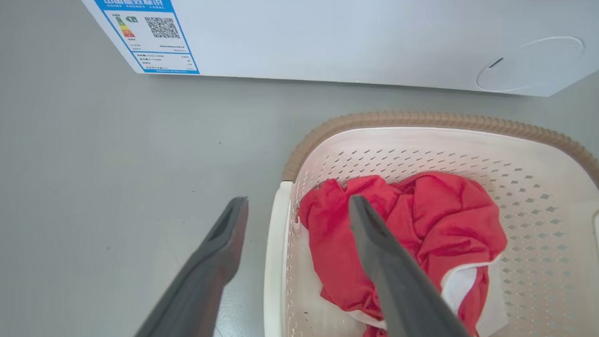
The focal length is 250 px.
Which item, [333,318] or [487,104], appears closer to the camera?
[333,318]

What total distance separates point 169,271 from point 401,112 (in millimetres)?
285

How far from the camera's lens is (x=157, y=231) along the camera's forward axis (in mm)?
289

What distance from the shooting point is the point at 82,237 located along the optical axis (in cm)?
27.8

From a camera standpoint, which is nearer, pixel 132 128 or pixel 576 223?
pixel 576 223

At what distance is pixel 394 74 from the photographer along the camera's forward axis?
0.29 meters

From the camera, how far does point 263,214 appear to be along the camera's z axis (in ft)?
0.98

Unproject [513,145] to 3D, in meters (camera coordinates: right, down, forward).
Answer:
(0.189, -0.021, 0.219)

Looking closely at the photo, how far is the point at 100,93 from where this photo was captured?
0.33 meters

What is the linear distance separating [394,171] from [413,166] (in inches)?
0.79

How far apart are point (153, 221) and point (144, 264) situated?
48 mm

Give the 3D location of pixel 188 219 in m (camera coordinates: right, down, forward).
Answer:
(-0.130, 0.060, 0.295)

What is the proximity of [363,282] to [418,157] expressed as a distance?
5.38 inches

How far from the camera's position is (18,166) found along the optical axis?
28.0 cm

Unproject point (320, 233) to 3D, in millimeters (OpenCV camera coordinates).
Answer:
(23, 71, 277)

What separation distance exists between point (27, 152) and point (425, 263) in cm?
44.7

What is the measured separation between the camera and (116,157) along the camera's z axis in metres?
0.31

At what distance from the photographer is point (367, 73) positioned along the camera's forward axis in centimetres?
29.1

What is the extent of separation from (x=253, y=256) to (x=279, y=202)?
5.62 inches

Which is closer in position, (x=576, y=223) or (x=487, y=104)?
(x=576, y=223)

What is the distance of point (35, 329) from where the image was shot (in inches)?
9.43
